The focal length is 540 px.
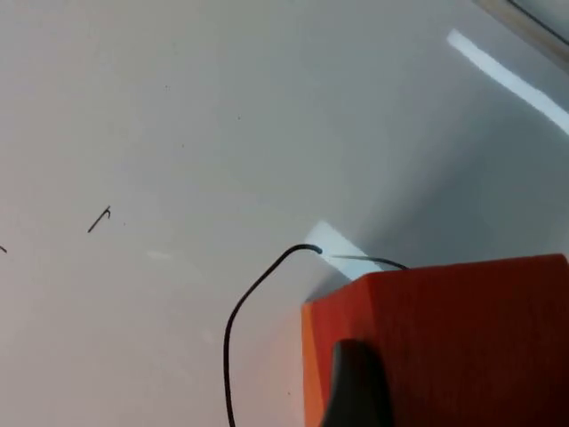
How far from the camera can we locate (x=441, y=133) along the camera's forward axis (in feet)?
0.809

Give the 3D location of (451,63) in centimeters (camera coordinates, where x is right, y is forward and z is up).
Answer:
(7.6, 25.4, 7.4)

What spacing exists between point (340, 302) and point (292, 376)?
80 millimetres

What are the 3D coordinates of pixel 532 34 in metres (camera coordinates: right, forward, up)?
(0.117, 0.263, 0.090)

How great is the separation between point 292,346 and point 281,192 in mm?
64

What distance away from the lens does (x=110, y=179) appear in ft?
0.735

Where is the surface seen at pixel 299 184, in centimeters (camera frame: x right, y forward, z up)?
(0.5, 23.3, 1.7)

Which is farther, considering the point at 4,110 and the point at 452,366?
the point at 4,110

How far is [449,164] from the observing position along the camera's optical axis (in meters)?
0.244

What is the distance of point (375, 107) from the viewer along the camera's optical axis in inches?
9.64

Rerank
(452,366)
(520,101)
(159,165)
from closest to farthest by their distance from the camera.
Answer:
1. (452,366)
2. (159,165)
3. (520,101)

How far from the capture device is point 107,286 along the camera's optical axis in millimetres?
216

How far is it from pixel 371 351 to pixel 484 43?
0.655 feet

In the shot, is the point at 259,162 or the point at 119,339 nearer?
the point at 119,339

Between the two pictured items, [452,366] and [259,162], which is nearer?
[452,366]

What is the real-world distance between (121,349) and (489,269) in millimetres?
146

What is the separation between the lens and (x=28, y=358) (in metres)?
0.207

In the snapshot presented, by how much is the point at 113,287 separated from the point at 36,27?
116mm

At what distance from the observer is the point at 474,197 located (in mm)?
243

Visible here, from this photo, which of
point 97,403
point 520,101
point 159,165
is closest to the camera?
point 97,403

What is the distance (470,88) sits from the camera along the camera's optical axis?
0.253 meters

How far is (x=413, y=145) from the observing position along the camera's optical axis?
244 mm

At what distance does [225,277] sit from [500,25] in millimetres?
176
